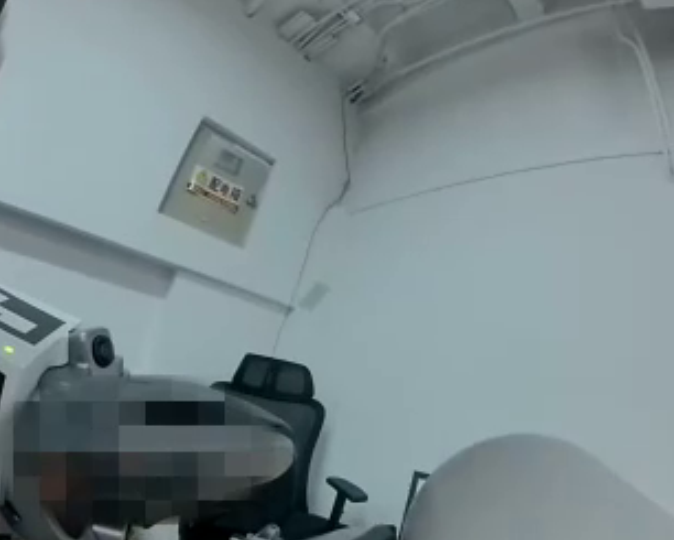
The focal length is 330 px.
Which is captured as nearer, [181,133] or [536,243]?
[536,243]

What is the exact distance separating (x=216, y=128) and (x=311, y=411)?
1537 millimetres

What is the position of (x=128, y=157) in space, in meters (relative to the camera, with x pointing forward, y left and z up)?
(1.553, 0.981, 0.566)

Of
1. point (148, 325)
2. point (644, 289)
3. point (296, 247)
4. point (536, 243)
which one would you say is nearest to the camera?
point (644, 289)

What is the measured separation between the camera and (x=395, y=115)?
216.4 centimetres

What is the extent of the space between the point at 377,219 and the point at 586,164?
1.077m

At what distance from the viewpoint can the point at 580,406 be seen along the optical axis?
783 millimetres

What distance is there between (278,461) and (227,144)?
197.4 centimetres

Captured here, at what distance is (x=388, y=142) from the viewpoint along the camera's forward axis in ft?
6.863

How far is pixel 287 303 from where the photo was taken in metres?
1.976

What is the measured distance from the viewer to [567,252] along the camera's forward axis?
1.029m

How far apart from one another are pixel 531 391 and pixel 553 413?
107 mm

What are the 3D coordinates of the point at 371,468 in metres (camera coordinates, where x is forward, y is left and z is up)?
(1.285, -0.127, -0.865)

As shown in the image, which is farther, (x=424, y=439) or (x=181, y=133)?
(x=181, y=133)

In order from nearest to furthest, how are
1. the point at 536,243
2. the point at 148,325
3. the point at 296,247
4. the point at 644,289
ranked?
the point at 644,289 → the point at 536,243 → the point at 148,325 → the point at 296,247

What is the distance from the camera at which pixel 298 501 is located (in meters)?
1.222

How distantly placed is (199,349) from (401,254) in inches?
43.93

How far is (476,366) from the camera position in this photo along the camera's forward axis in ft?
3.639

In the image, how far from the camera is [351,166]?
2297mm

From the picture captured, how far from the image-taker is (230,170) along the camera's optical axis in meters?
1.855

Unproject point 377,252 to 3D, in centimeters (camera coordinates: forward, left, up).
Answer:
(177.7, -21.0, 9.6)

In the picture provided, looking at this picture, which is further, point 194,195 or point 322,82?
point 322,82

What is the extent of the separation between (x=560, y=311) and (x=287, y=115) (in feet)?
6.167
